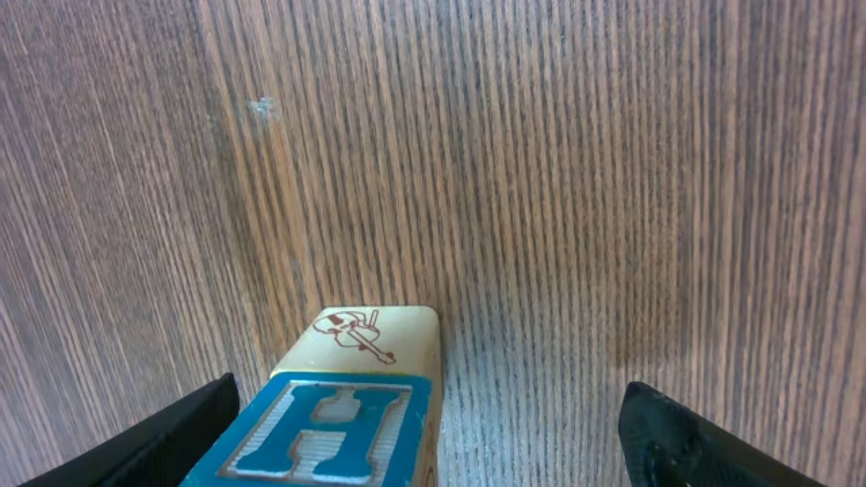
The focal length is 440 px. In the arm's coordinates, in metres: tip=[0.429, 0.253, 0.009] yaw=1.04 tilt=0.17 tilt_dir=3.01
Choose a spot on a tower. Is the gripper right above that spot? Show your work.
Tower: at (344, 405)
Where the gripper would land: (433, 355)
Gap right in the image: about -0.012 m
Gap up in the image: about 0.015 m, after correcting for the viewing angle (in raw pixels, the point is below the landing spot)
Image right, in the arm's axes = (cos(yaw), sin(yaw)) = (cos(1.04), sin(1.04)) = (0.506, 0.862)
Image up, in the arm's axes = (-sin(yaw), cos(yaw)) = (-0.862, 0.506)
Move = gap right * image right + gap up * image up = -0.012 * (0.506, 0.862) + 0.015 * (-0.862, 0.506) = (-0.019, -0.003) m
Goal = tip + move = (0.429, 0.253) + (-0.019, -0.003) = (0.410, 0.250) m
Distance to move = sqrt((-0.019)^2 + (-0.003)^2) = 0.019 m
Lined up (within 0.02 m)? 0.019 < 0.02, so yes
